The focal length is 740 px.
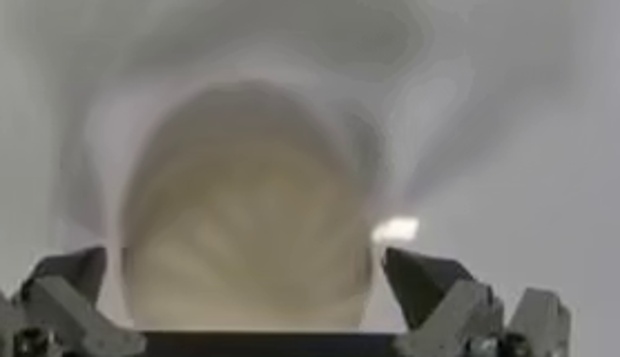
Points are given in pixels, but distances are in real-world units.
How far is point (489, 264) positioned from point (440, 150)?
0.140ft

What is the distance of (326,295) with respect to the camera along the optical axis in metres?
0.234

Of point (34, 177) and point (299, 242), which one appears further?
point (34, 177)

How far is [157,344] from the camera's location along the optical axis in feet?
0.533

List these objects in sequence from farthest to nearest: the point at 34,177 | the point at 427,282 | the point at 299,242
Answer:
the point at 34,177 > the point at 299,242 > the point at 427,282

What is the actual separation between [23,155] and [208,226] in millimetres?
74

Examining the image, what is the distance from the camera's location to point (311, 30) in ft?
0.785

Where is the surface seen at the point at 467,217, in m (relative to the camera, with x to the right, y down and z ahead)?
(0.052, 0.012, 0.263)

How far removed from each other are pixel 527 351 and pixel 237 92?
0.401ft

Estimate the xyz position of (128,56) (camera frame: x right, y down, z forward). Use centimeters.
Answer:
(-5.7, -3.8, 22.4)

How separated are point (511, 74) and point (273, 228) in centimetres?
9.7

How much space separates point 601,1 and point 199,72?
5.23 inches

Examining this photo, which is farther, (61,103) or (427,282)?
(61,103)

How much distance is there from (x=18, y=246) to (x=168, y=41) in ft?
0.311

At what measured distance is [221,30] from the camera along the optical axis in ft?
0.758

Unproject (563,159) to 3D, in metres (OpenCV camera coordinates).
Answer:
(0.084, -0.007, 0.262)

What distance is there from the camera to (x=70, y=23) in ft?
0.809

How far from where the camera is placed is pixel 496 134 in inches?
10.19

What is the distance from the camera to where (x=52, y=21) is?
0.246 metres

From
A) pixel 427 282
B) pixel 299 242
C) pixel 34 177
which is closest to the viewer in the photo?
pixel 427 282

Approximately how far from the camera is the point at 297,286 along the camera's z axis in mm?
233

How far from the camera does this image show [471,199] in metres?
0.262
